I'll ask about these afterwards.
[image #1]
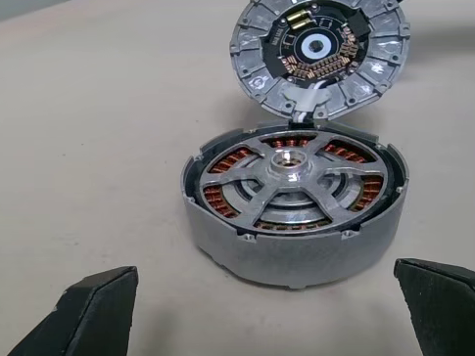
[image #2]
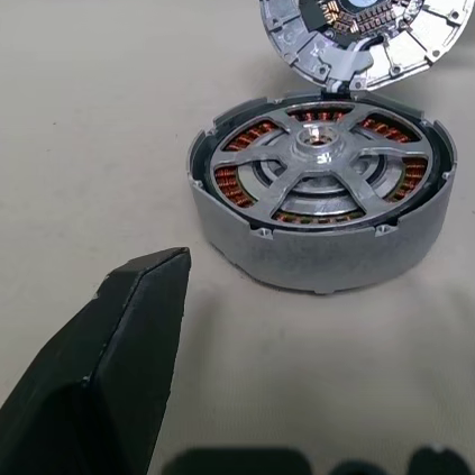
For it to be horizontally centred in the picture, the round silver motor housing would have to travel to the left.
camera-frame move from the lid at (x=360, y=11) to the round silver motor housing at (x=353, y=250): 1.2 cm left, 9.4 cm down and 5.4 cm back
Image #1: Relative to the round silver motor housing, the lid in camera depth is farther.
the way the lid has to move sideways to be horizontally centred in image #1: left.
